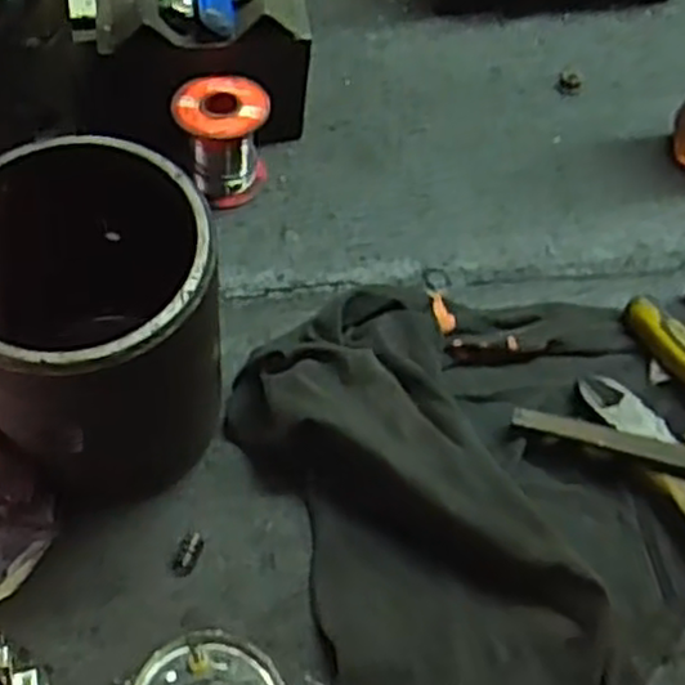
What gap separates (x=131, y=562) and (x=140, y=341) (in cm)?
13.8

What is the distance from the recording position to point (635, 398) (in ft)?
1.49

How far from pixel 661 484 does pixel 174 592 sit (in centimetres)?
22.3

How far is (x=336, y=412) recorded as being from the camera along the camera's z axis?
40.2 cm

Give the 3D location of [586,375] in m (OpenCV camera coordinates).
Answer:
(0.117, 0.016, 0.465)

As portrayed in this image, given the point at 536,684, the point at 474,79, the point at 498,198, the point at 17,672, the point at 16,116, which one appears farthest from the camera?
the point at 474,79

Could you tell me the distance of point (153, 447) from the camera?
41.2 cm

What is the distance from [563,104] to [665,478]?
0.28m

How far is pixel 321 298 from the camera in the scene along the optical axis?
19.20 inches

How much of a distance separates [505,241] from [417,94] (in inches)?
5.38

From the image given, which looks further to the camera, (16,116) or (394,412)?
(16,116)

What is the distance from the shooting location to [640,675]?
0.39 m

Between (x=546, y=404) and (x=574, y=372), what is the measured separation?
0.085 ft

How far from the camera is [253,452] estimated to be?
422 millimetres

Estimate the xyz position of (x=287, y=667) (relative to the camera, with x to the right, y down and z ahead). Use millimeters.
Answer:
(-24, 137, 373)

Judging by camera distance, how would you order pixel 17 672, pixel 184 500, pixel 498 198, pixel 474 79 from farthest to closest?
pixel 474 79 → pixel 498 198 → pixel 184 500 → pixel 17 672

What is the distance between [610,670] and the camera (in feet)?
1.23

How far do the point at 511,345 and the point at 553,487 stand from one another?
74mm

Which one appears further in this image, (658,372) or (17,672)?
(658,372)

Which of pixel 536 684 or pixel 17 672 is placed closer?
pixel 17 672

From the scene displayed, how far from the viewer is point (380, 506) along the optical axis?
399 mm

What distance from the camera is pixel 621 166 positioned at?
0.57 metres

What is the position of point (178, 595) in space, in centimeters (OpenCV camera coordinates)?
(-7.4, 11.3, 38.7)
